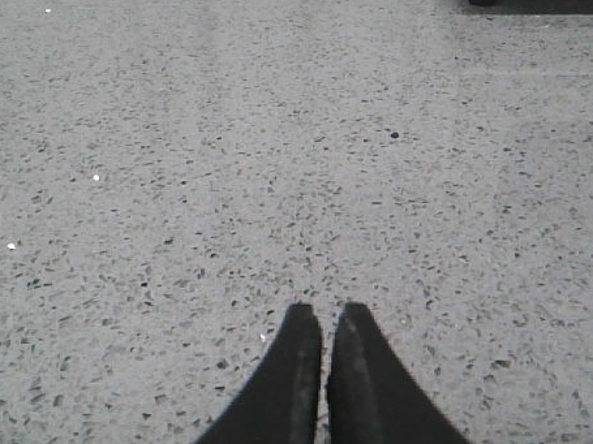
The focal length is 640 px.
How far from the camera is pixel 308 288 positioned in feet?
0.638

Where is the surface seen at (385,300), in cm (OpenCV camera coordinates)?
(2.6, 2.3, 18.9)

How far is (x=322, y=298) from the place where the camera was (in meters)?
0.191

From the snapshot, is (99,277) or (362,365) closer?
(362,365)

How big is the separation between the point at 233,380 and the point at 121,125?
0.144m

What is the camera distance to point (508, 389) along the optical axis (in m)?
0.163

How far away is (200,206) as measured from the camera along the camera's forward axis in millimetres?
228

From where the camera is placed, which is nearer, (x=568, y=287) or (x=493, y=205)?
(x=568, y=287)

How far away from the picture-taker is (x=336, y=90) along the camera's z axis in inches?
11.47

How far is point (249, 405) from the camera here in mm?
81

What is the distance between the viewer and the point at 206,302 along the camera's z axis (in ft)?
0.630

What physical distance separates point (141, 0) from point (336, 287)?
10.84 inches

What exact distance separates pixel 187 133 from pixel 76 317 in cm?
10.1

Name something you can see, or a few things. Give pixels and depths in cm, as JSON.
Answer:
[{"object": "speckled grey counter", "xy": [239, 142], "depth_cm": 26.0}]

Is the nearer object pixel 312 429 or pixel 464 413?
pixel 312 429

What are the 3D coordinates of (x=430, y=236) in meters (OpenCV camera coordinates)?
(0.044, 0.005, 0.209)

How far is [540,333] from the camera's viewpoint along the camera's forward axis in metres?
0.176

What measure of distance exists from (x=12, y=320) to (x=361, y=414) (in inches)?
5.59
